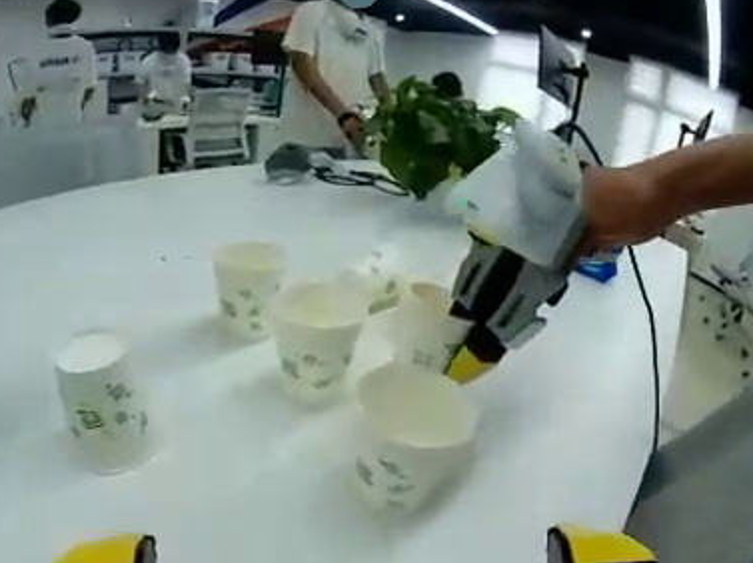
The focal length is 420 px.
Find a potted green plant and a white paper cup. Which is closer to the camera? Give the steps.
Potted green plant: at (434, 140), depth ≈ 73.6 cm
White paper cup: at (248, 266), depth ≈ 40.2 cm
Comparison: 40.2 < 73.6
Answer: white paper cup
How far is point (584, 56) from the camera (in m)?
4.008
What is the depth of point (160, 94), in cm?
303.6
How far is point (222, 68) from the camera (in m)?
4.317
